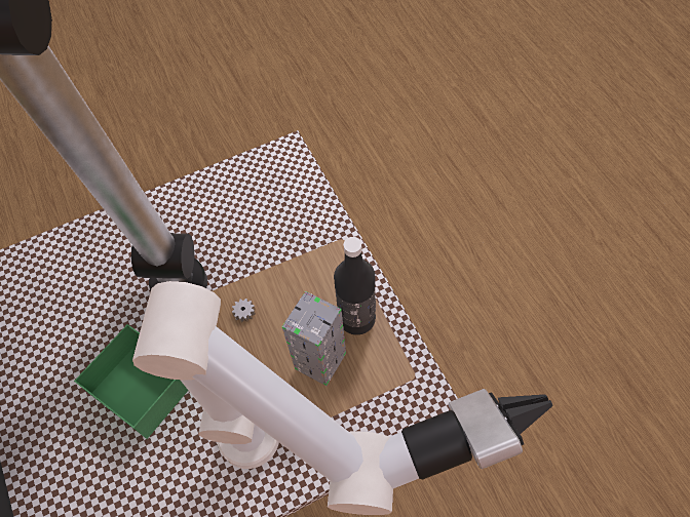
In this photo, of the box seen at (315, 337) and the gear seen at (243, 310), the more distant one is the gear.
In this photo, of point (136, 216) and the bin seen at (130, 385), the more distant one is the bin seen at (130, 385).
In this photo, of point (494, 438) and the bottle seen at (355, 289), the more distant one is the bottle seen at (355, 289).
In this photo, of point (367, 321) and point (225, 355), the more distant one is point (367, 321).
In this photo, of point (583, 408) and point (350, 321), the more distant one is point (583, 408).
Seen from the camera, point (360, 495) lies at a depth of 86.0cm.
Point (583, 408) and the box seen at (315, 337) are 131.3cm apart.
